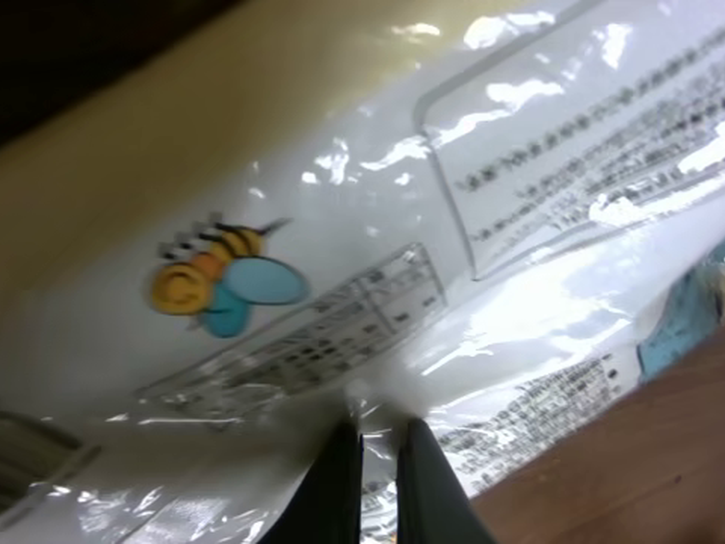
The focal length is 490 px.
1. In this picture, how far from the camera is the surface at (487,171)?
7.1 cm
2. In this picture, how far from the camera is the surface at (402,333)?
8.3 cm
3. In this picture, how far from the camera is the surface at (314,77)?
5.9 cm
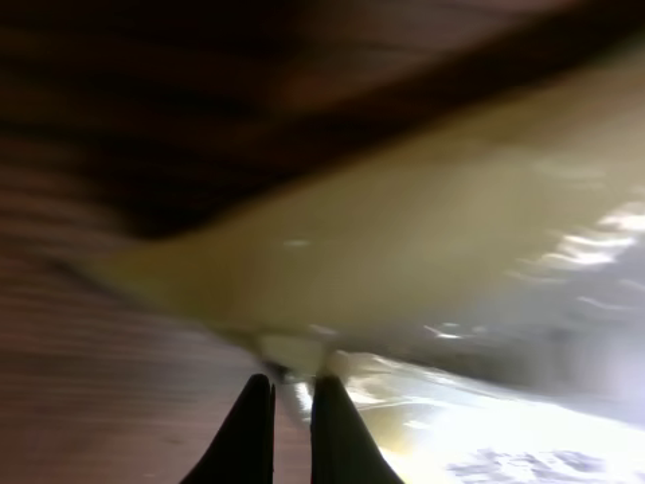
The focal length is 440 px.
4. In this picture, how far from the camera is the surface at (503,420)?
12.8 cm
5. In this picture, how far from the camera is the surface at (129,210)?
7.4 cm
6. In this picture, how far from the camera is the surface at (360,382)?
11.1 cm
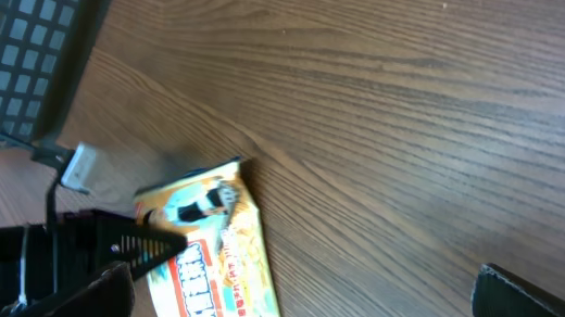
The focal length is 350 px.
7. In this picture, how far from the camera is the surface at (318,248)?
31.0 cm
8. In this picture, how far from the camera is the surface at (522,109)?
22.9 cm
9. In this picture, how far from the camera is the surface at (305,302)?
31.5 cm
